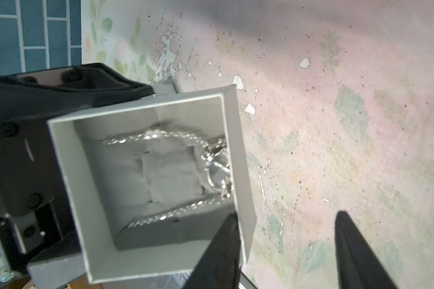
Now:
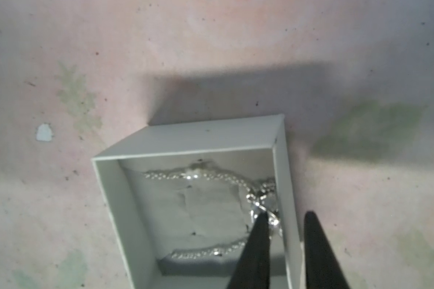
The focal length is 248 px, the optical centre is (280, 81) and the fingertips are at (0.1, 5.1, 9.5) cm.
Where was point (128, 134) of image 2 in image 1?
[352, 74]
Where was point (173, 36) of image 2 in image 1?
[399, 24]
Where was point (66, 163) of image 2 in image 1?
[310, 81]
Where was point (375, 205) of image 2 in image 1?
out of view
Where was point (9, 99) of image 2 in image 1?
[293, 42]
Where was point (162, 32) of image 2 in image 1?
[393, 21]
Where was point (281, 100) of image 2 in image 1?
out of view
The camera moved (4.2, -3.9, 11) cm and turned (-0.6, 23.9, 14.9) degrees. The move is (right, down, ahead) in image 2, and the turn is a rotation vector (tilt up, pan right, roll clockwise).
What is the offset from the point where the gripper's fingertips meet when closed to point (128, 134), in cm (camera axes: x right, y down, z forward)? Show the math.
Match in image 1: (352, 74)
Lens distortion: small
Corrected for the turn = (352, 74) rotated by (0.6, -23.9, -14.9) degrees = (243, 67)
Disparity in x = 243 - 128 = 115 px
Pixels from centre = 243 - 280 = -37 px
Depth = (focal length * move right - pixels from centre * move ahead) / disparity = (248 * 4.2 - (-37) * 11) / 115 = (1041.6 - (-407)) / 115 = 1448.6 / 115 = 12.6 cm
Right of the camera ≈ -7.8 cm
Down from the camera ≈ 2.5 cm
Offset = (right, down, depth) - fingertips = (-7.8, 2.5, 12.6) - (0.1, 5.1, 9.5) = (-7.9, -2.6, 3.1) cm
Would the fingertips close on that exact spot? no
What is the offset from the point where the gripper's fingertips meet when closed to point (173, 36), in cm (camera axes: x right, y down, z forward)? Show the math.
Match in image 1: (399, 24)
Lens distortion: small
Corrected for the turn = (399, 24) rotated by (0.6, -23.9, -14.9) degrees = (272, 13)
Disparity in x = 272 - 173 = 99 px
Pixels from centre = 272 - 280 = -8 px
Depth = (focal length * move right - pixels from centre * move ahead) / disparity = (248 * 4.2 - (-8) * 11) / 99 = (1041.6 - (-88)) / 99 = 1129.6 / 99 = 11.4 cm
Right of the camera ≈ -5.0 cm
Down from the camera ≈ -1.9 cm
Offset = (right, down, depth) - fingertips = (-5.0, -1.9, 11.4) - (0.1, 5.1, 9.5) = (-5.1, -7.0, 1.9) cm
Would the fingertips close on that exact spot? no
